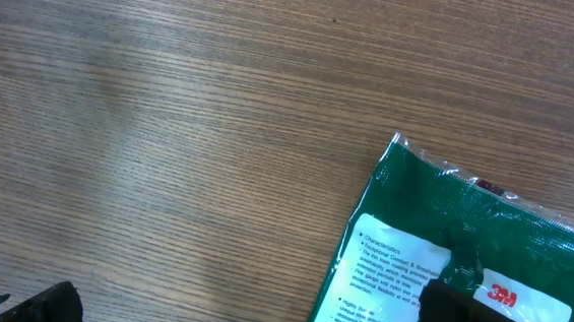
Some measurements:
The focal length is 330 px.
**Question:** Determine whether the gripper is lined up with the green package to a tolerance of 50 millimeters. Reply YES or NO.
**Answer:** NO

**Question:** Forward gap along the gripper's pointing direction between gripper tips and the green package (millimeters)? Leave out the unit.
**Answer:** 76

